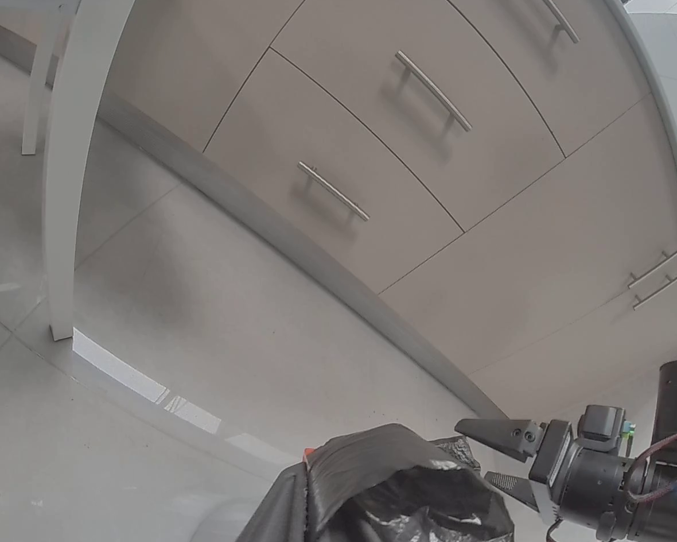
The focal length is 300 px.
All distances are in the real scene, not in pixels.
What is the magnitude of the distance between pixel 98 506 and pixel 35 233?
0.382 metres

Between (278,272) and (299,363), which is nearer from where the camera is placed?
(299,363)

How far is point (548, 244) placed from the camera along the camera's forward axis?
524 millimetres

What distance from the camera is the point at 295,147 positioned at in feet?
1.610

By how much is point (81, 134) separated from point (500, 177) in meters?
0.547

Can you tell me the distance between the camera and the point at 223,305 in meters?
0.483

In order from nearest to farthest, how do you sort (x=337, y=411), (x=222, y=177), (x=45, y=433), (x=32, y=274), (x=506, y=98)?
(x=45, y=433)
(x=32, y=274)
(x=506, y=98)
(x=337, y=411)
(x=222, y=177)

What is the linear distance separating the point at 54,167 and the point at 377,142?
43.5 cm

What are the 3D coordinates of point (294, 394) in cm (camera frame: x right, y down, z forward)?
(-7.3, 21.0, 47.6)

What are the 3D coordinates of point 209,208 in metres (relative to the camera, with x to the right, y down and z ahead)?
(-0.273, -0.141, 0.606)

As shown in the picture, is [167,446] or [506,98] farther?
[506,98]

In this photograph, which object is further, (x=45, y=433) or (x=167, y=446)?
(x=167, y=446)

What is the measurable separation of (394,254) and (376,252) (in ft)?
0.118

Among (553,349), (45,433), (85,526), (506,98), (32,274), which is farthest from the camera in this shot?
(553,349)

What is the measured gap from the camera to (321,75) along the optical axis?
421 millimetres

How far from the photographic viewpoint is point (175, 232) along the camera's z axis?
0.500m

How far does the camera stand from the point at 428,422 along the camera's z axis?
28.18 inches

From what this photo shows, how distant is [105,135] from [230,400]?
60.8 cm

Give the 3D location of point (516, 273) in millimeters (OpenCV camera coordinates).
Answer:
(363, -4, 571)

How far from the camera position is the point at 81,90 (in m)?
0.116

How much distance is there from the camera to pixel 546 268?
0.551 meters

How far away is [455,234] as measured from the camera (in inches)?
21.47

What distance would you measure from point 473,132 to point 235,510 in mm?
644
